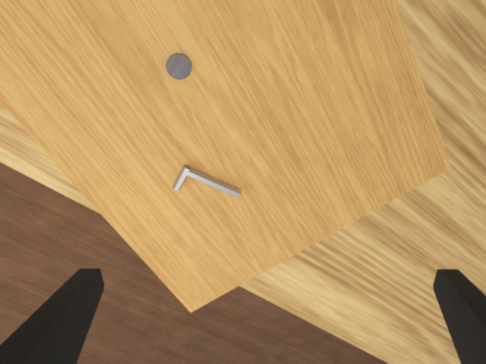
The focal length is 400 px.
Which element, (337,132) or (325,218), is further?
(325,218)

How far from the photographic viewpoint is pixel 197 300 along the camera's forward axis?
43.4 cm

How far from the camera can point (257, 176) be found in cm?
38.1

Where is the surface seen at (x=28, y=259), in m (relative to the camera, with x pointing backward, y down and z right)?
(-1.081, 0.202, -0.559)

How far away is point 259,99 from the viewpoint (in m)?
0.350

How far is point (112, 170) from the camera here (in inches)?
14.19

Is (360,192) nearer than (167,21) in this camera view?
No

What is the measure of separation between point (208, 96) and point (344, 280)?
258 millimetres

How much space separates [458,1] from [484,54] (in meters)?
0.057

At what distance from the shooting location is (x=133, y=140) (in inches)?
13.82

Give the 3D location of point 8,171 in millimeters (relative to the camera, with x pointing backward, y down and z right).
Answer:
(-975, -26, -552)

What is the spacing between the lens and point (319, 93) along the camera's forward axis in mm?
354

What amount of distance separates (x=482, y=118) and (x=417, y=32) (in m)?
0.117

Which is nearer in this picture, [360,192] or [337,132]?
[337,132]

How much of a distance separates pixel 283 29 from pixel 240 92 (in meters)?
0.062

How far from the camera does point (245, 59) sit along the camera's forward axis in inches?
13.15

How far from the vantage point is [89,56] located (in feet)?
1.046

